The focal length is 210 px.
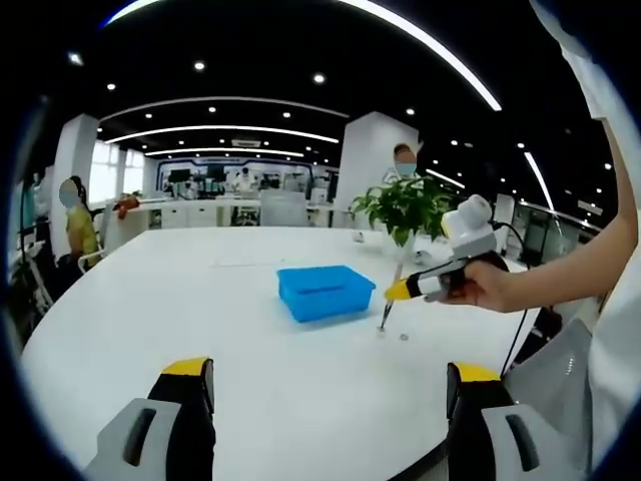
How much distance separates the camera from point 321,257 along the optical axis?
0.716 meters

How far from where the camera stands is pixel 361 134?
319.8 centimetres

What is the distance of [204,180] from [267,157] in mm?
1746

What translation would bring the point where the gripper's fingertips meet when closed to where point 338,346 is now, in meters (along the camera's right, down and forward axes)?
(0.005, 0.073, 0.187)

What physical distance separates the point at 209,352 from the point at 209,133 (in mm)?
5852

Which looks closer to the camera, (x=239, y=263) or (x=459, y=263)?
(x=459, y=263)

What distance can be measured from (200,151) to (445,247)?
6013 millimetres

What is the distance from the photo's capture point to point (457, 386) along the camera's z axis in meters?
0.071

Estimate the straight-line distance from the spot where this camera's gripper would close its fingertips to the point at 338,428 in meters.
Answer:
0.127

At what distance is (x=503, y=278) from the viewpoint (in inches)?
8.06

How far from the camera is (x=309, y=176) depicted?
5131 millimetres

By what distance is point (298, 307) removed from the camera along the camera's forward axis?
0.335 metres

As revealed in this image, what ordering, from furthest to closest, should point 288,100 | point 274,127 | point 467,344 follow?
point 274,127, point 288,100, point 467,344

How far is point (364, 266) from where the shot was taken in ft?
2.234

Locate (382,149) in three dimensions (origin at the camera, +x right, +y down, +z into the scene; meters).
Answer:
(0.799, -1.776, 3.027)

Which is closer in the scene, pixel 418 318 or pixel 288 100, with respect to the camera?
pixel 418 318

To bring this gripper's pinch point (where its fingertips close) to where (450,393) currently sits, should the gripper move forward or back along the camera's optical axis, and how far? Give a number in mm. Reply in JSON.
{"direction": "back", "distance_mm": 38}

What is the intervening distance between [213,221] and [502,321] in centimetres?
283.5

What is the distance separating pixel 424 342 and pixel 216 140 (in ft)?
20.067

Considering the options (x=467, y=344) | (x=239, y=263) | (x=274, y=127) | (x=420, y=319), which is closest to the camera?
(x=467, y=344)

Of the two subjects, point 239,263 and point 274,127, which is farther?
point 274,127

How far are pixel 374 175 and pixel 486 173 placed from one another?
325.2 centimetres

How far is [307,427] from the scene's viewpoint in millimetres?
165

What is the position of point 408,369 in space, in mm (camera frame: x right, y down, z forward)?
(108, 157, 260)

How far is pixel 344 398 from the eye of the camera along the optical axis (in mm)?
209

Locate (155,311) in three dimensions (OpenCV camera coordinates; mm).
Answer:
(-329, 96, 281)

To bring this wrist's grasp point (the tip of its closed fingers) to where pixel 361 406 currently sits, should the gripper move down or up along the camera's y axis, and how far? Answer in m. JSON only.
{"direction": "down", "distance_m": 0.109}
